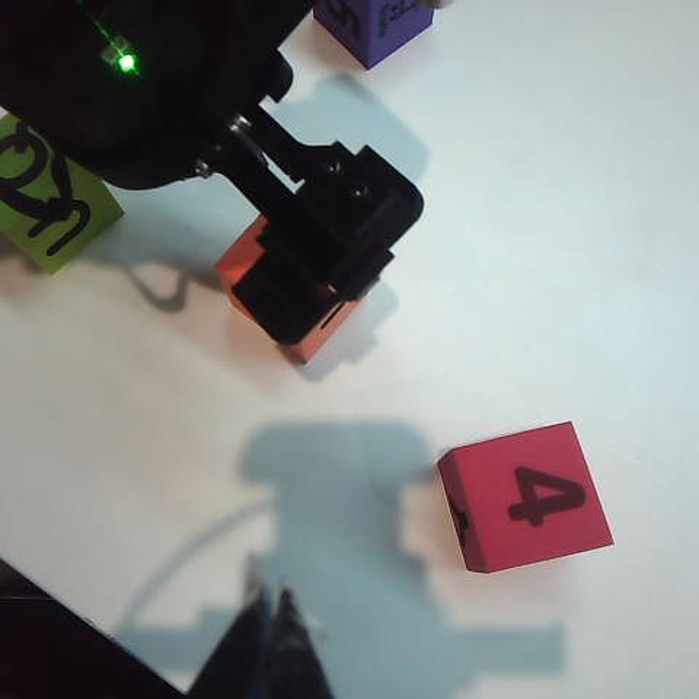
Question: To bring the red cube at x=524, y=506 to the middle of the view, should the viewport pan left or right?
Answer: right

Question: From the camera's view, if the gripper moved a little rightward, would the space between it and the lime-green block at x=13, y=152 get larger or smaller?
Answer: larger

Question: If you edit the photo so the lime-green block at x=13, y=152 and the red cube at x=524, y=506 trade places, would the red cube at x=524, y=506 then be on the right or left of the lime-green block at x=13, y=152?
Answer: left

